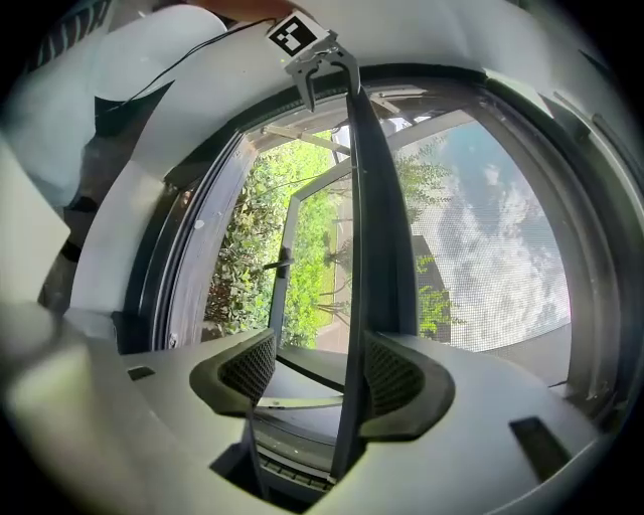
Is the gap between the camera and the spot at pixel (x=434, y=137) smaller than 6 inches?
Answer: No
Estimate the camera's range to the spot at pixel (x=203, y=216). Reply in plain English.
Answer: The spot at pixel (x=203, y=216) sits 11.9 inches from the camera.
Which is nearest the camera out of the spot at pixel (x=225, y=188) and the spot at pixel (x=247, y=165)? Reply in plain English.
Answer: The nearer to the camera, of the spot at pixel (x=225, y=188) and the spot at pixel (x=247, y=165), is the spot at pixel (x=225, y=188).
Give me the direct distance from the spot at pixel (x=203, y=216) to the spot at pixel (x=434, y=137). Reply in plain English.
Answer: The spot at pixel (x=203, y=216) and the spot at pixel (x=434, y=137) are 25.0 inches apart.
